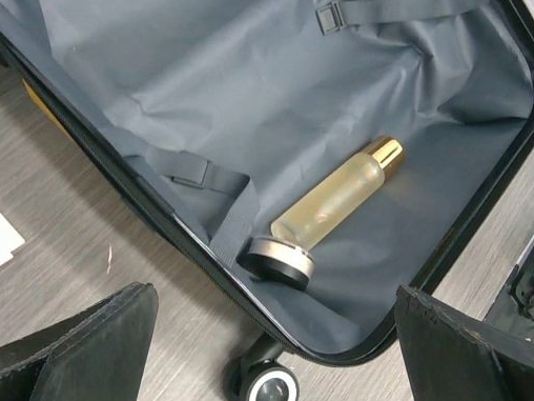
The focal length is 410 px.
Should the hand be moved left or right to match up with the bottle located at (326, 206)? That's right.
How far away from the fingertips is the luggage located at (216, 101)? 282 millimeters away.
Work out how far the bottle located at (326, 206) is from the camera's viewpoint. I'd estimate 408 millimeters.
